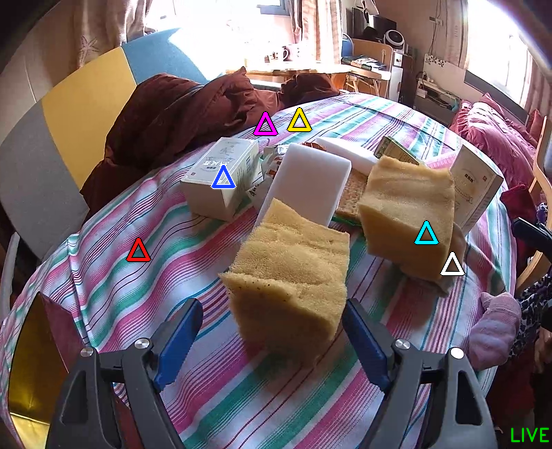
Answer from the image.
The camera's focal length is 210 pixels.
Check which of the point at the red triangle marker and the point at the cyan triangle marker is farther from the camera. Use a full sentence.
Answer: Of the point at the red triangle marker and the point at the cyan triangle marker, the one with the larger depth is the point at the red triangle marker.
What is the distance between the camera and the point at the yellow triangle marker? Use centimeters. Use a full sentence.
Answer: The distance from the camera to the point at the yellow triangle marker is 37.7 cm.
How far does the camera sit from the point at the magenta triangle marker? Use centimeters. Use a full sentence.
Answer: From the viewpoint of this photo, the point at the magenta triangle marker is 36.9 cm away.
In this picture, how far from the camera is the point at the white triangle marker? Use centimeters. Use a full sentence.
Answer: The estimated depth of the point at the white triangle marker from the camera is 13.2 cm.
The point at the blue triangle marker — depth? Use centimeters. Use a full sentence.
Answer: The image puts the point at the blue triangle marker at a depth of 19.5 cm.
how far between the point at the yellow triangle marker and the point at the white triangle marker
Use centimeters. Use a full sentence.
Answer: The estimated distance from the point at the white triangle marker to the point at the yellow triangle marker is 37.4 cm.
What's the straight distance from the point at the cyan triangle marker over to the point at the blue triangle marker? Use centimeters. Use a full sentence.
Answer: The distance of the point at the cyan triangle marker from the point at the blue triangle marker is about 17.9 cm.
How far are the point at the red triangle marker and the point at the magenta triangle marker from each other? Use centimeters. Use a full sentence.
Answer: Taking depth into account, the point at the red triangle marker and the point at the magenta triangle marker are 32.0 cm apart.
